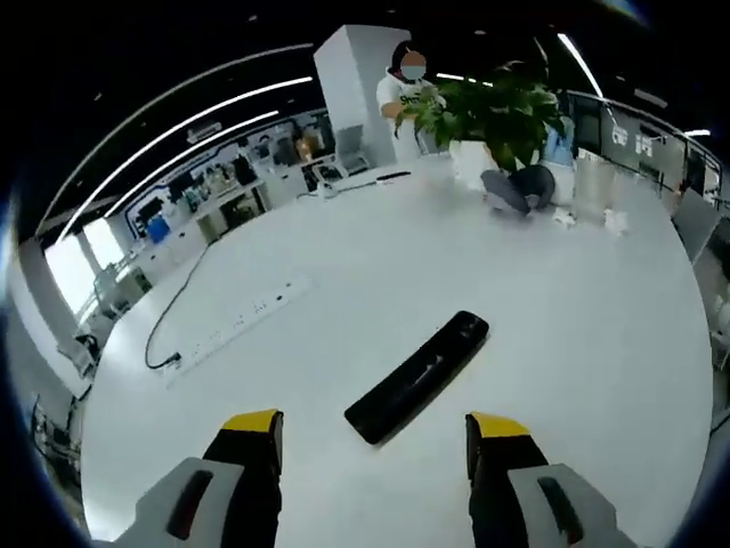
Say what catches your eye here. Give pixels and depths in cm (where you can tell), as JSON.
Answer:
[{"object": "slick counter", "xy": [593, 308]}, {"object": "remote", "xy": [416, 378], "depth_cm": 18.8}]

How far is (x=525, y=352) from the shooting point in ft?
0.616

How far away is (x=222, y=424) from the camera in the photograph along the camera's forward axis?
188 millimetres

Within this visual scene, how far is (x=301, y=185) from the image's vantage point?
2.283 meters

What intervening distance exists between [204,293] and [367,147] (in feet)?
9.111

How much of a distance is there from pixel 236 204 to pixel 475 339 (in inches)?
200.30

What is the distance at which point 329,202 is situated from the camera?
65.8 centimetres

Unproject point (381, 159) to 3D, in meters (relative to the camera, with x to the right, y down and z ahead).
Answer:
(0.042, -1.625, 2.572)

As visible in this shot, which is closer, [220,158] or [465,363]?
[465,363]

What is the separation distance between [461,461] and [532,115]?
0.545 meters

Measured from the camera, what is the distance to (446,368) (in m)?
0.189

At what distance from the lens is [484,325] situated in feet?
0.685

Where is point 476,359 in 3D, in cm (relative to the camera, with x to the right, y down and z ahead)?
(8.8, 5.8, 19.8)

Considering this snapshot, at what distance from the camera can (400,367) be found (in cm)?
20.0

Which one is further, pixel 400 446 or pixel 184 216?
pixel 184 216

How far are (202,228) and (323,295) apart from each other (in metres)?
2.465

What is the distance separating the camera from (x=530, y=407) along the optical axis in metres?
0.149
